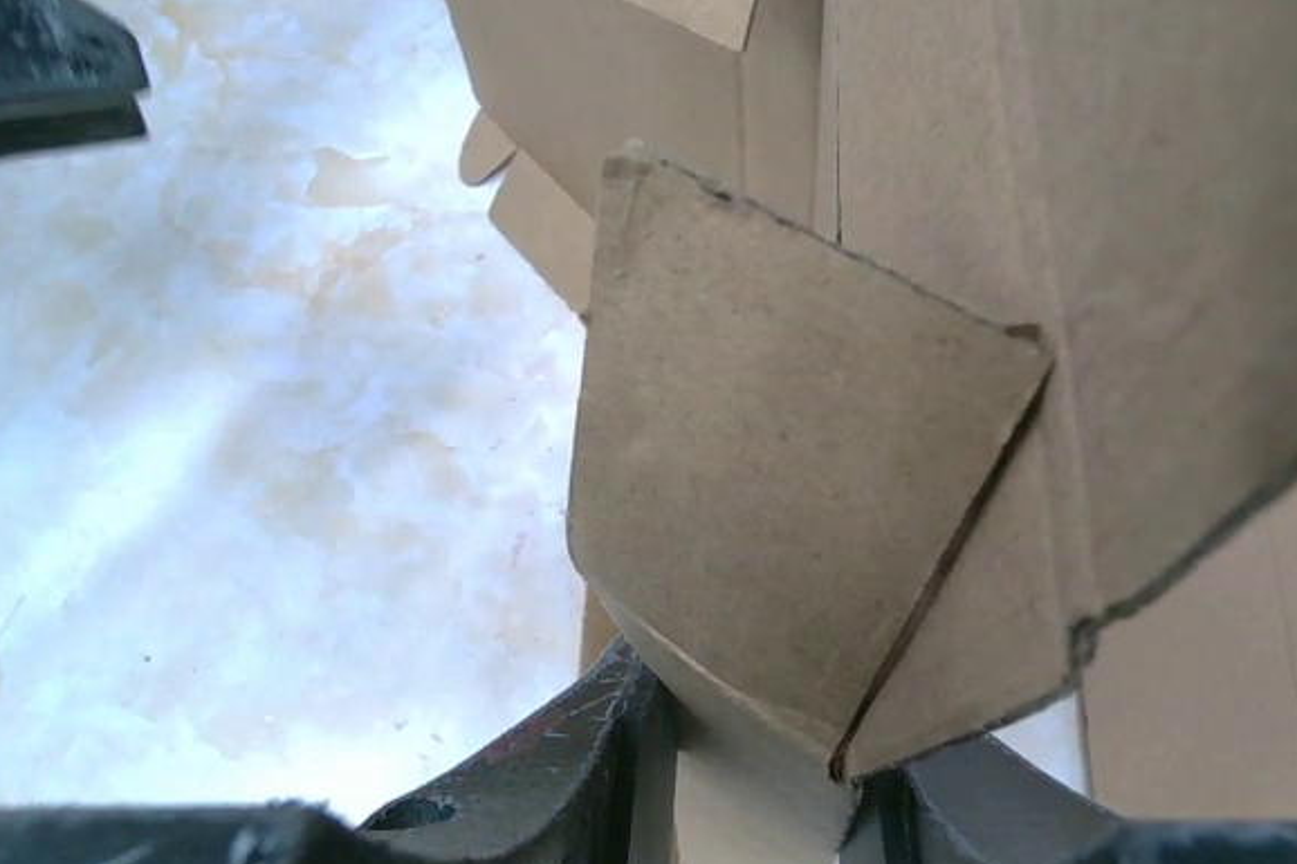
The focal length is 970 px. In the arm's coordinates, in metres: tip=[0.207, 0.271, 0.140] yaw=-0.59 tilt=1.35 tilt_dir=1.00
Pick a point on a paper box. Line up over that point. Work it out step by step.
Paper box: at (797, 458)
Going straight down, the gripper lands at: (760, 622)
Offset right in the picture ≈ 0.009 m
Offset up in the picture ≈ -0.015 m (measured in the arm's xy plane; from this camera angle, the point appears above the landing spot)
Picture right, in the arm's axes = (cos(yaw), sin(yaw)) = (cos(-0.59), sin(-0.59)) = (0.831, -0.556)
Picture up, in the arm's axes = (-sin(yaw), cos(yaw)) = (0.556, 0.831)
Move = offset right × picture right + offset up × picture up = 0.009 × (0.831, -0.556) + (-0.015) × (0.556, 0.831) = (-0.001, -0.017) m
Target = tip + move = (0.207, 0.271) + (-0.001, -0.017) = (0.206, 0.254) m
Distance to move = √((-0.001)² + (-0.017)²) = 0.017 m
Lined up before the move (within 0.02 m)? 0.017 < 0.02, so yes
